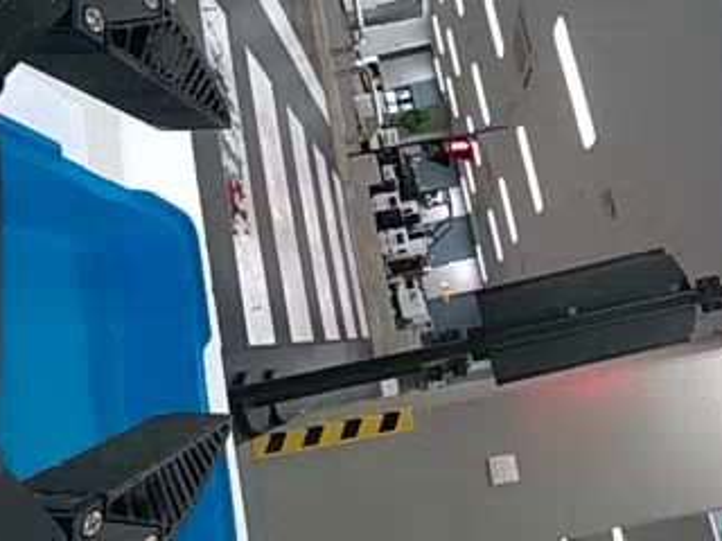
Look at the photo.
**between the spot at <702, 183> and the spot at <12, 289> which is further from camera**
the spot at <702, 183>

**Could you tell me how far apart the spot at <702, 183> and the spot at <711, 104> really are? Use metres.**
~0.47 m

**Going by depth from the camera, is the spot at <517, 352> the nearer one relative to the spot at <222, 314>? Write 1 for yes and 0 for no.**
1

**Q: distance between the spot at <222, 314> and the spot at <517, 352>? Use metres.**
~1.47 m

